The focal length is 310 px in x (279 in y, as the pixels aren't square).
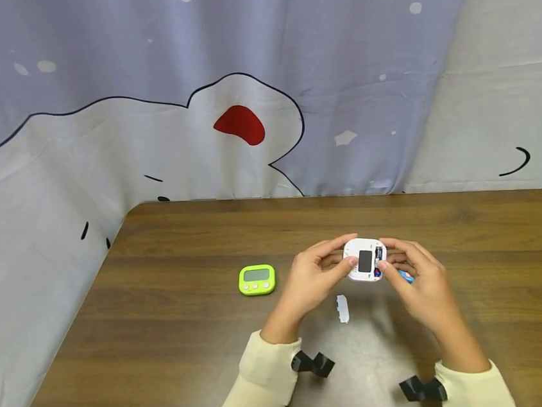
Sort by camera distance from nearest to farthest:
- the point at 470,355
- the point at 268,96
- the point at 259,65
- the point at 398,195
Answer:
the point at 470,355 < the point at 259,65 < the point at 268,96 < the point at 398,195

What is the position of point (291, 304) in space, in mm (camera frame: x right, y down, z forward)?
(28, 147, 420)

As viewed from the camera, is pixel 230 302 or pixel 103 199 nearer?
pixel 230 302

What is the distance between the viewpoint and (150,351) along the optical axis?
584 millimetres

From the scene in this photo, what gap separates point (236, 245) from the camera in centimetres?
70.4

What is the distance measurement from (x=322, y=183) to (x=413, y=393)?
1.490 feet

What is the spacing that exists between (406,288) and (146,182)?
0.63m

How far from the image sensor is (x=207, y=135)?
0.63m

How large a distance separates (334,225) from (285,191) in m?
0.15

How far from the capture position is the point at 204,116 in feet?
1.94

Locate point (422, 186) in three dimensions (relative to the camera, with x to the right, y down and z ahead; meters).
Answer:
(0.348, -0.043, 0.697)

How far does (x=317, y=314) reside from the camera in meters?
0.57

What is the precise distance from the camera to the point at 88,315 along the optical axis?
0.65 metres

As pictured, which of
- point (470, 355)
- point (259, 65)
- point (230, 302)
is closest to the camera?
point (470, 355)

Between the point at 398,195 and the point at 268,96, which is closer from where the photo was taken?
the point at 268,96

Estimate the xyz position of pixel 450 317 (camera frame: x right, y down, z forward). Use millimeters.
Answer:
(218, 153, 370)

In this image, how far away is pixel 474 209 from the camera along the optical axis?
66.1cm

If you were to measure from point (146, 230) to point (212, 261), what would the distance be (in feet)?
0.68

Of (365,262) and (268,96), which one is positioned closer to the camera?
(365,262)

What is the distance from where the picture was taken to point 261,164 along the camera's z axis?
2.233 feet

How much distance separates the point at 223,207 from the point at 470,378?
0.60 meters

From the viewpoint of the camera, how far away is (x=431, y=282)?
388 mm

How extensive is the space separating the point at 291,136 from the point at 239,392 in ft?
1.50
